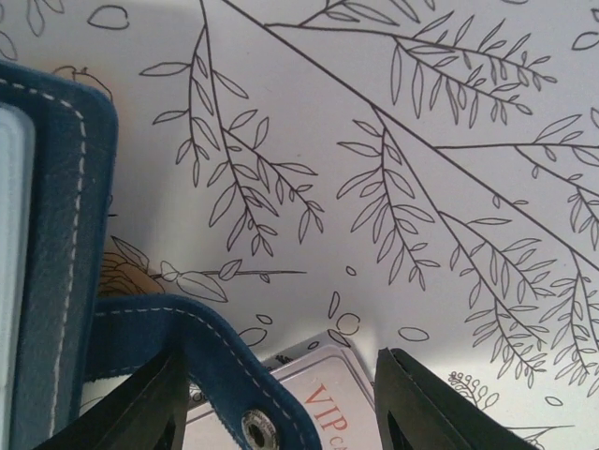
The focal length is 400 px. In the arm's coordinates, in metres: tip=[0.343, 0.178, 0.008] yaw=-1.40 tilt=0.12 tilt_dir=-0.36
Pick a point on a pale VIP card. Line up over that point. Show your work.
Pale VIP card: pixel (324, 379)
Going straight down, the gripper lands at: (285, 371)
Error right in the picture ≈ 0.009 m
Error up in the picture ≈ -0.003 m
Picture right, in the arm's axes = (cos(yaw), sin(yaw)) = (cos(-1.40), sin(-1.40)) = (0.170, -0.985)
Picture up, in the arm's axes = (-sin(yaw), cos(yaw)) = (0.985, 0.170)
Move = error right × picture right + error up × picture up = 0.009 × (0.170, -0.985) + (-0.003) × (0.985, 0.170) = (-0.001, -0.009) m
Target = tip + move = (0.343, 0.178) + (-0.001, -0.009) = (0.342, 0.169) m
Length of the move = √((-0.001)² + (-0.009)²) = 0.009 m
Lined up already (within 0.02 m)? 0.009 < 0.02, so yes
